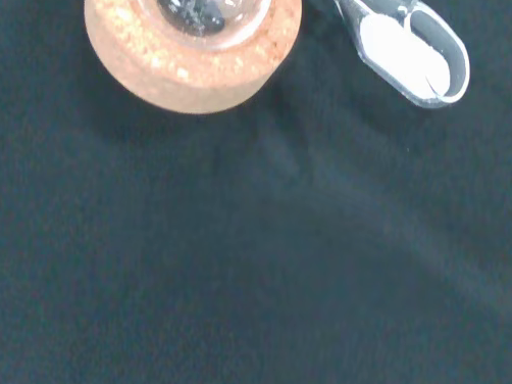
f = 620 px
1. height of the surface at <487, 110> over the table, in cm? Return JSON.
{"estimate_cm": 0.0}
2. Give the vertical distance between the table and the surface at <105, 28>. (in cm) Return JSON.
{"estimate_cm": 2.5}
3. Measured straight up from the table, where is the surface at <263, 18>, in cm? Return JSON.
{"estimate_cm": 3.1}
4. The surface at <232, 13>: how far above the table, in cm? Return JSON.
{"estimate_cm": 3.3}
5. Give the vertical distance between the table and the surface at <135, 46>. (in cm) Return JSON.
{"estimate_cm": 2.8}
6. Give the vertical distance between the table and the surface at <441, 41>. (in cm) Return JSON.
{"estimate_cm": 1.6}
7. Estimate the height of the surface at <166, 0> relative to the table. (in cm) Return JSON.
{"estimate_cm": 2.9}
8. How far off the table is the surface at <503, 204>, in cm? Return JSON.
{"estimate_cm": 0.0}
